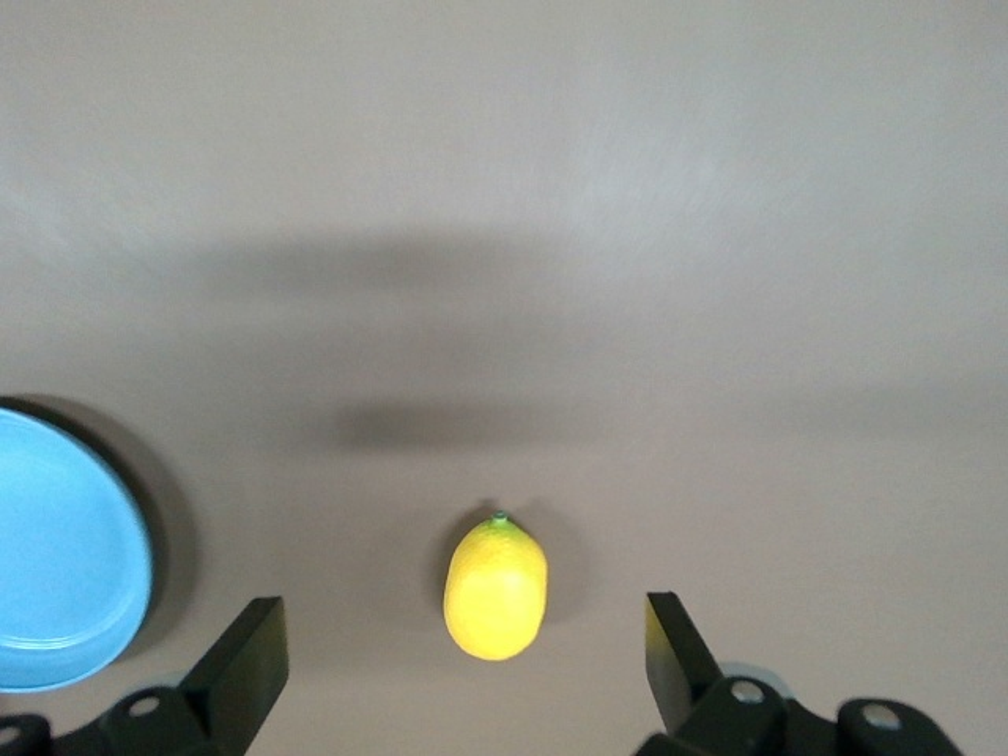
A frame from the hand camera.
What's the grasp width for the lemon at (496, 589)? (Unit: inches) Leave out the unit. 2.4
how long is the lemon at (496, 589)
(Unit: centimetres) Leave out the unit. 8.8
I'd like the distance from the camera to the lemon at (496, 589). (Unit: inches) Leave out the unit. 13.5
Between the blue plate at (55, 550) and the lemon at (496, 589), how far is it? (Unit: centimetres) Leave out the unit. 30.0
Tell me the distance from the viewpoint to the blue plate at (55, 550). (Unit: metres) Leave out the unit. 0.401
